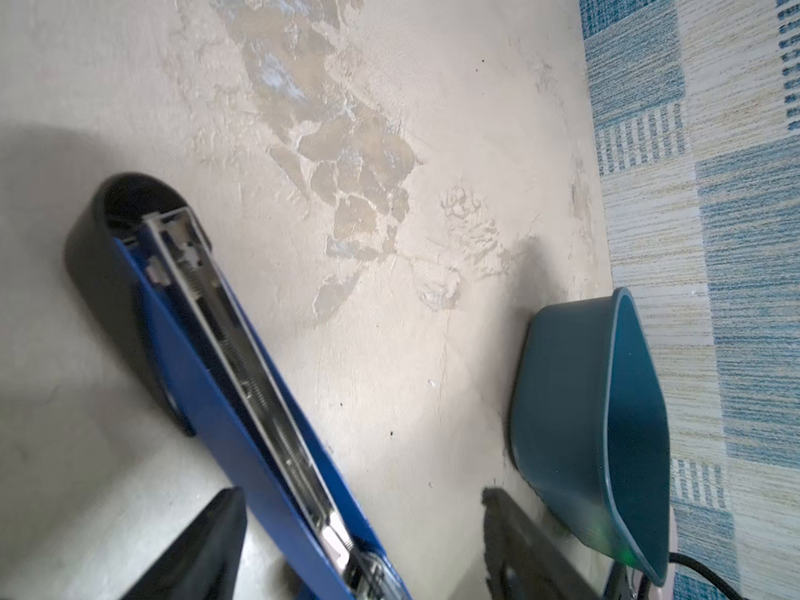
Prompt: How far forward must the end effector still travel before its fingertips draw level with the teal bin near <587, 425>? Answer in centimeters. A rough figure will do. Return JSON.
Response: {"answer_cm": 10}

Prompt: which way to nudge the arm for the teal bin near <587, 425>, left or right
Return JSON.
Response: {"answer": "right"}

